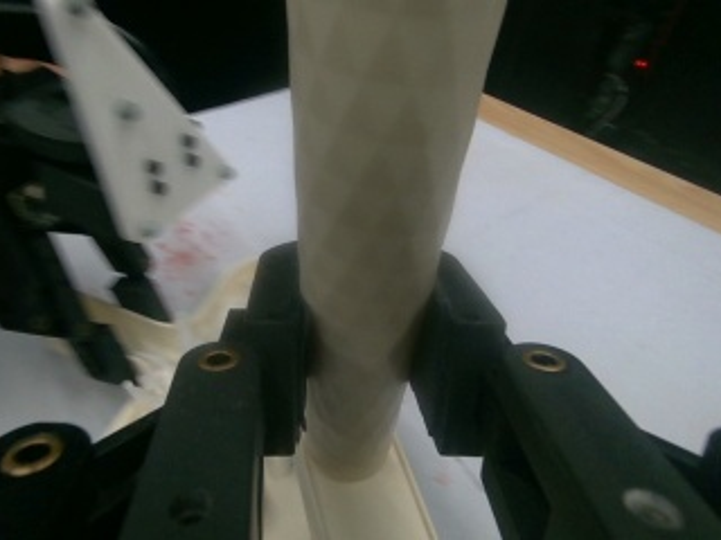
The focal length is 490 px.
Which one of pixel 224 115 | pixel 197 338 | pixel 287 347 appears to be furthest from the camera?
pixel 224 115

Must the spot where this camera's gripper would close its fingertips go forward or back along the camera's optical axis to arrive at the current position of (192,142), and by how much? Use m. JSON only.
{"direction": "forward", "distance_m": 0.050}

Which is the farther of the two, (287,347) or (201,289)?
(201,289)

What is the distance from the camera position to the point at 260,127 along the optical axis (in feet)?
1.47

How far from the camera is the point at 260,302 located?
8.2cm

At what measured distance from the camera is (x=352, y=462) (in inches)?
4.99

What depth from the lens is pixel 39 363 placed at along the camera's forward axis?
0.780 ft

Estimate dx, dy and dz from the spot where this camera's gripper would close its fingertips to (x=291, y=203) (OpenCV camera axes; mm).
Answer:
(-50, -56, 249)

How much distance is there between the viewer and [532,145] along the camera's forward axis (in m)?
0.46

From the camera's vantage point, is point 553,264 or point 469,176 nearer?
point 553,264

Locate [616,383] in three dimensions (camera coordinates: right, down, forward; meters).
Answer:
(0.133, 0.060, 0.268)

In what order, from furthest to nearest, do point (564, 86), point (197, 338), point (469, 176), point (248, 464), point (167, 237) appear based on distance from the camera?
point (564, 86), point (469, 176), point (167, 237), point (197, 338), point (248, 464)

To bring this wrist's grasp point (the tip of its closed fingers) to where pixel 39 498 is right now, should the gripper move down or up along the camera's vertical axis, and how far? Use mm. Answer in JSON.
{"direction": "down", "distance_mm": 18}

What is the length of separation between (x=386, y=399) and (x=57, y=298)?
0.493 ft

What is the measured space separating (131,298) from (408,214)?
20.9 centimetres

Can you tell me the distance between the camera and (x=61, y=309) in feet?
0.61

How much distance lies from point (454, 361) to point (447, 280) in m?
0.02

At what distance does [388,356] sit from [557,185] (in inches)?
14.51

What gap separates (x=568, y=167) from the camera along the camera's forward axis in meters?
0.44

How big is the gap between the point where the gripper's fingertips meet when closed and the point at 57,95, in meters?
0.13

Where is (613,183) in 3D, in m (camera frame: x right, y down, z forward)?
(0.208, -0.072, 0.423)

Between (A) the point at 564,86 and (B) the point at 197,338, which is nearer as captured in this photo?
(B) the point at 197,338

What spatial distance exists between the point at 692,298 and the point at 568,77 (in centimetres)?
142.8

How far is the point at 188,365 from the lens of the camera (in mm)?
68

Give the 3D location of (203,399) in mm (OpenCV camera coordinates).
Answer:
(-20, 17, 62)

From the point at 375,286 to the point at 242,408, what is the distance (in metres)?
0.03

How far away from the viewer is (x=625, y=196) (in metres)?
0.41
